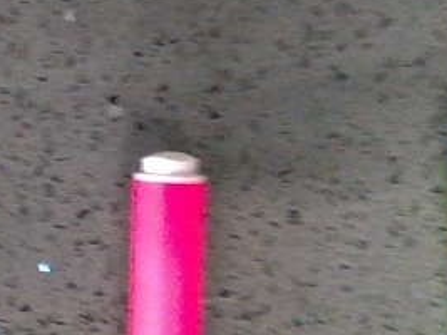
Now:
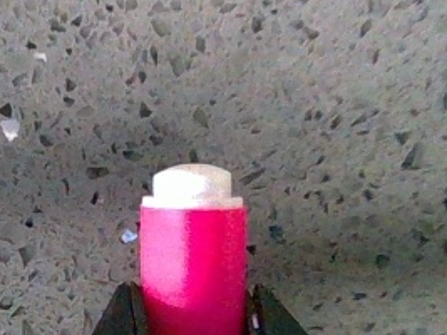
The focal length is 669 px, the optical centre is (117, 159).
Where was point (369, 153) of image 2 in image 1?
[367, 167]
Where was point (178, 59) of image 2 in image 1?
[243, 80]
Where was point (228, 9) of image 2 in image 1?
[285, 49]
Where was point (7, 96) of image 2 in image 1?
[116, 89]
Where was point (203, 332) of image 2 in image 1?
moved
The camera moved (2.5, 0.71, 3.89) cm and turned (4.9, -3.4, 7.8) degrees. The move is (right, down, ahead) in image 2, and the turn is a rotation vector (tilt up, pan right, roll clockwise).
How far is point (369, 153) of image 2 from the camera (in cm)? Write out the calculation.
Same point in image 1: (367, 167)
Lens distortion: small
With the camera's turn undone = (367, 167) rotated by (-4.9, 3.4, -7.8) degrees = (417, 187)
Parallax in x = 417 - 369 = 48 px
Pixels from centre = 417 - 117 = 300 px
Depth = (focal length · move right - pixels from centre · move ahead) / parallax = (669 · 2.5 - 300 · 3.89) / 48 = (1672.5 - 1167) / 48 = 505.5 / 48 = 10.5 cm
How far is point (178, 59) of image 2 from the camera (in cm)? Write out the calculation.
Same point in image 1: (243, 80)
Lens distortion: small
With the camera's turn undone = (243, 80) rotated by (-4.9, 3.4, -7.8) degrees = (275, 118)
Parallax in x = 275 - 178 = 97 px
Pixels from centre = 275 - 117 = 158 px
Depth = (focal length · move right - pixels from centre · move ahead) / parallax = (669 · 2.5 - 158 · 3.89) / 97 = (1672.5 - 614.62) / 97 = 1057.88 / 97 = 10.9 cm
